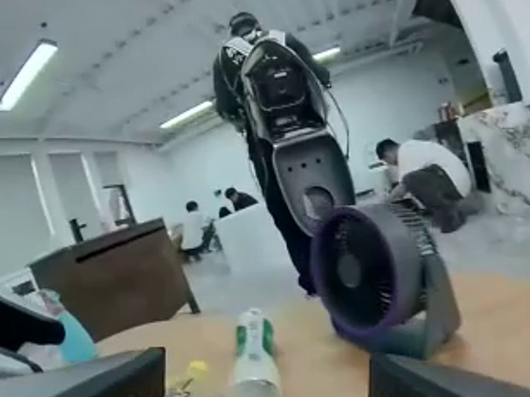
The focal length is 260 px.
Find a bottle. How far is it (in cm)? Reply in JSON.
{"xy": [252, 373], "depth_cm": 25.2}
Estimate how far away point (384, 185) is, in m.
4.819
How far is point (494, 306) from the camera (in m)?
0.276
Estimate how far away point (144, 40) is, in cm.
255.0
